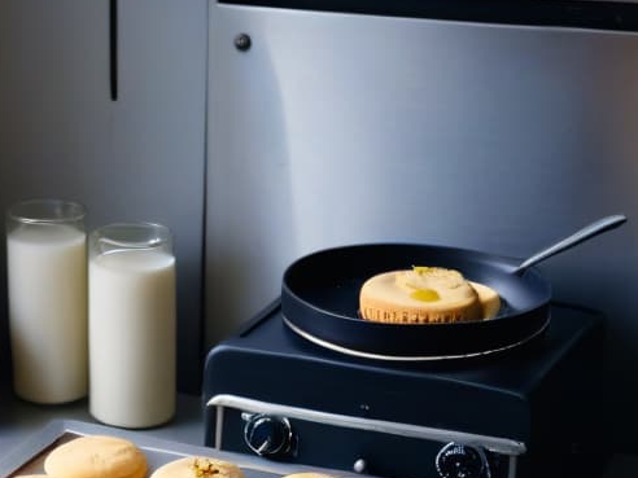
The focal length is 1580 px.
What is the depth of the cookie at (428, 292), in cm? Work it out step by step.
Endpoints: (358, 296), (479, 295)
Physical size ≈ 12.9 cm
Apparent size = √((479 − 358)² + (296 − 295)²) = 121 px
Distance = focal length × physical size / apparent size = 1580 × 12.9 / 121 = 168.4 cm
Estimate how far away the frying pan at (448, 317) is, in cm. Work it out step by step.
Endpoints: (293, 261), (627, 222)
Physical size ≈ 37.2 cm
Apparent size = √((627 − 293)² + (261 − 222)²) = 336 px
Distance = focal length × physical size / apparent size = 1580 × 37.2 / 336 = 174.9 cm
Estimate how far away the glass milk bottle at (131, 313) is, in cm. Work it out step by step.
Endpoints: (132, 222), (131, 429)
Physical size ≈ 25.1 cm
Apparent size = √((132 − 131)² + (429 − 222)²) = 207 px
Distance = focal length × physical size / apparent size = 1580 × 25.1 / 207 = 191.6 cm
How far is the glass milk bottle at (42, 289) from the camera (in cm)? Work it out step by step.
Endpoints: (47, 199), (46, 405)
Physical size ≈ 25.8 cm
Apparent size = √((47 − 46)² + (405 − 199)²) = 206 px
Distance = focal length × physical size / apparent size = 1580 × 25.8 / 206 = 197.9 cm
